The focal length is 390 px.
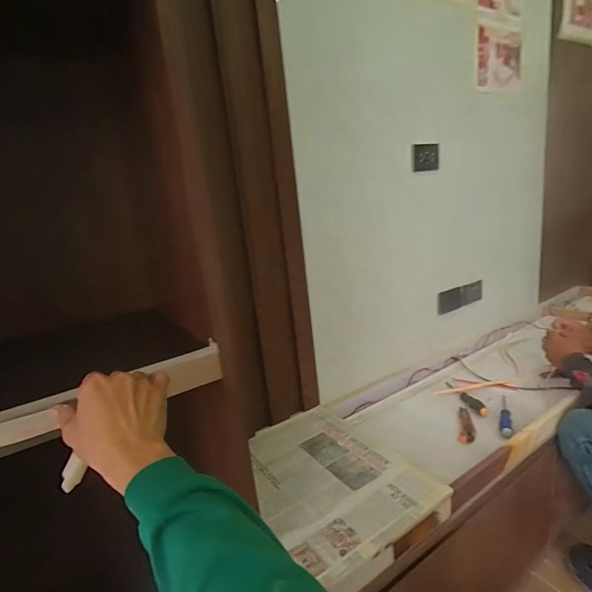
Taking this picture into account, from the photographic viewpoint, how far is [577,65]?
5.040 feet

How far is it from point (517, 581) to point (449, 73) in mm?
1349

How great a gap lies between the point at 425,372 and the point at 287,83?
0.914 metres

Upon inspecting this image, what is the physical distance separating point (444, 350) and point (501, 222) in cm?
52.3

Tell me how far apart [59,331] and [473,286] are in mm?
1226

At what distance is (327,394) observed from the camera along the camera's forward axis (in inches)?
41.45

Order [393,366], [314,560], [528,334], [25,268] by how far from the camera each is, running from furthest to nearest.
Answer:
1. [528,334]
2. [393,366]
3. [314,560]
4. [25,268]

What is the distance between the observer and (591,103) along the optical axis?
170.5 centimetres

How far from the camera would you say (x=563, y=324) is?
1.122 m

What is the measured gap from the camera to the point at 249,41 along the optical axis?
82.8 cm

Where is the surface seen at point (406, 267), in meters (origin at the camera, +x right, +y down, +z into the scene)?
(0.335, -0.087, 1.178)

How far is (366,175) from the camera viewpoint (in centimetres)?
104.0

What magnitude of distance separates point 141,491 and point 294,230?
709 mm

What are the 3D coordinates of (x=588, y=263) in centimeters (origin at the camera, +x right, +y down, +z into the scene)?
(142.5, -16.1, 189.7)

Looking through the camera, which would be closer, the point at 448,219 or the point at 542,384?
the point at 542,384

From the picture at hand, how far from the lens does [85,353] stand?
2.519ft

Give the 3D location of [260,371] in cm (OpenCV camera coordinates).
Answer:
(-8.4, 18.0, 92.5)

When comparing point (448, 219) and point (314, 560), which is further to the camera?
point (448, 219)

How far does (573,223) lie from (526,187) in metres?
0.630

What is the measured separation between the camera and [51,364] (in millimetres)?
699

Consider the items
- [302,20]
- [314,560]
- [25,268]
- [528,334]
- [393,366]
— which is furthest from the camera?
[528,334]

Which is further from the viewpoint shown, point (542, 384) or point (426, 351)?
point (426, 351)

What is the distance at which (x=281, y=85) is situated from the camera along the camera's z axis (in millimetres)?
870
